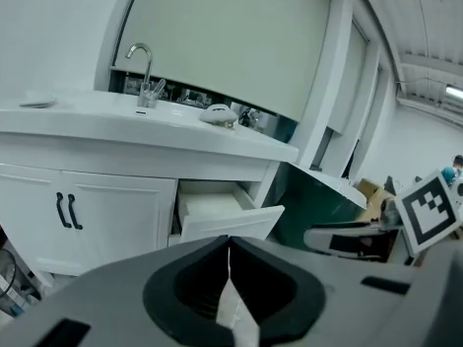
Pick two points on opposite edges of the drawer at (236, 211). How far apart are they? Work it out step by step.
Real size ≈ 31.2 cm
Edge pixels: (177, 211), (283, 211)
Size in the image = 283 - 177 = 106 px
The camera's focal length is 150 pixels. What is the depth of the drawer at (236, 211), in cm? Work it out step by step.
Depth = focal length × real size / size in the image = 150 × 31.2 / 106 = 44.2 cm
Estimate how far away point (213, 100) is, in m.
1.070
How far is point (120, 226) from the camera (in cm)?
36.5
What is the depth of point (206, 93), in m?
1.003
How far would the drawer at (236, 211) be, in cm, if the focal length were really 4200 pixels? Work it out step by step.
Depth = focal length × real size / size in the image = 4200 × 31.2 / 106 = 1236.2 cm
